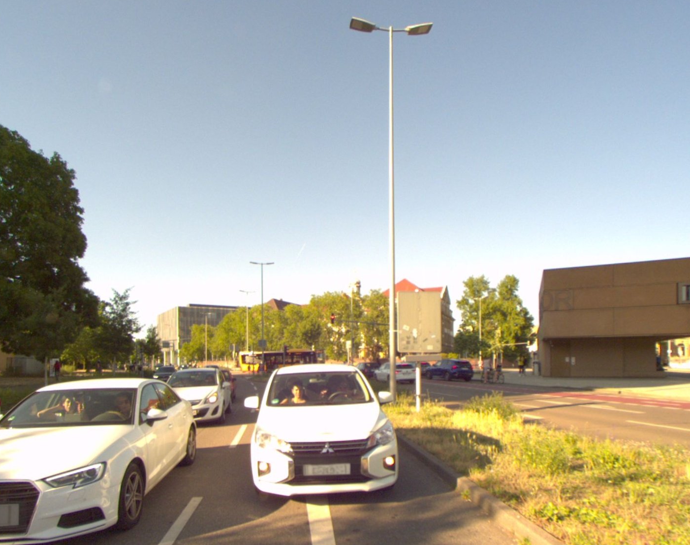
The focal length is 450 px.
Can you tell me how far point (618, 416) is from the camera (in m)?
12.5

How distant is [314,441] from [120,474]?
1.90 m

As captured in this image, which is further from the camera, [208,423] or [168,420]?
[208,423]

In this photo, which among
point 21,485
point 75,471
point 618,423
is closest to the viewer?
point 21,485

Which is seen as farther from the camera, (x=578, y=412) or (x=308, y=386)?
(x=578, y=412)

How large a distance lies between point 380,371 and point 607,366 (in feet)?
53.5

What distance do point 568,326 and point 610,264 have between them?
4.60 metres

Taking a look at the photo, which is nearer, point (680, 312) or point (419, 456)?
point (419, 456)

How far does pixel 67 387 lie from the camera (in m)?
21.3

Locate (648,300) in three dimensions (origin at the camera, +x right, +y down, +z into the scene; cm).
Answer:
(1896, 203, 2999)

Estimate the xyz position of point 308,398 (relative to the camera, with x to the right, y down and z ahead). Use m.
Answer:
(-0.63, 2.12, 7.23)

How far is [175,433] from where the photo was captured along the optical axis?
559 cm

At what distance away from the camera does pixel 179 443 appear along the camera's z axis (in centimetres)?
576

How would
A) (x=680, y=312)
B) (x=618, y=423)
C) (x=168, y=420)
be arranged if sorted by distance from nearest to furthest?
(x=168, y=420) → (x=618, y=423) → (x=680, y=312)

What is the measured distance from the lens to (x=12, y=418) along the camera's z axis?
4411 mm

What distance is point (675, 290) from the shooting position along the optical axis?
97.1 feet

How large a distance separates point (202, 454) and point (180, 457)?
2.22m

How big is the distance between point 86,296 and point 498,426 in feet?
106

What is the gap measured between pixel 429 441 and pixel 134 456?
5558 millimetres

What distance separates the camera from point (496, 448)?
7.60 meters

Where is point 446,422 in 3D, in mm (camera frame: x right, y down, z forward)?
(2424, 3641, 10529)

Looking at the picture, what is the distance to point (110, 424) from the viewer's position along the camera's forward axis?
501 cm

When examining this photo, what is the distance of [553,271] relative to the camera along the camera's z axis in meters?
32.3
